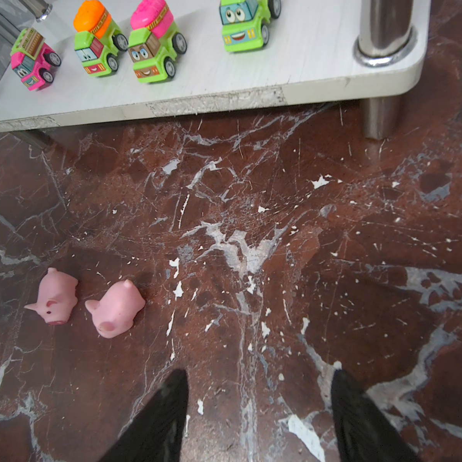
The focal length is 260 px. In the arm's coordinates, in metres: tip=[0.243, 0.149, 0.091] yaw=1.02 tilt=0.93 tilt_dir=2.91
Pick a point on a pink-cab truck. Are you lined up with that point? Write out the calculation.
Pink-cab truck: at (35, 58)
Going straight down, the gripper lands at: (304, 367)
Error right in the picture ≈ -0.244 m
Error up in the picture ≈ 0.280 m
Picture right, in the arm's axes = (cos(yaw), sin(yaw)) = (cos(1.02), sin(1.02)) = (0.523, 0.852)
Picture up, in the arm's axes = (-sin(yaw), cos(yaw)) = (-0.852, 0.523)
Move = error right × picture right + error up × picture up = -0.244 × (0.523, 0.852) + 0.280 × (-0.852, 0.523) = (-0.366, -0.061) m
Goal = tip + move = (0.243, 0.149) + (-0.366, -0.061) = (-0.123, 0.088) m
Distance to move = √((-0.366)² + (-0.061)²) = 0.371 m
Lined up (within 0.02 m)? 0.371 ≥ 0.02, so no
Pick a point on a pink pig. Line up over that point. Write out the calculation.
Pink pig: at (115, 310)
Going straight down, the gripper lands at: (304, 367)
Error right in the picture ≈ -0.143 m
Error up in the picture ≈ 0.038 m
Picture right, in the arm's axes = (cos(yaw), sin(yaw)) = (cos(1.02), sin(1.02)) = (0.523, 0.852)
Picture up, in the arm's axes = (-sin(yaw), cos(yaw)) = (-0.852, 0.523)
Move = error right × picture right + error up × picture up = -0.143 × (0.523, 0.852) + 0.038 × (-0.852, 0.523) = (-0.107, -0.102) m
Goal = tip + move = (0.243, 0.149) + (-0.107, -0.102) = (0.136, 0.047) m
Distance to move = √((-0.107)² + (-0.102)²) = 0.148 m
Lined up before moving (within 0.02 m)? 0.148 ≥ 0.02, so no
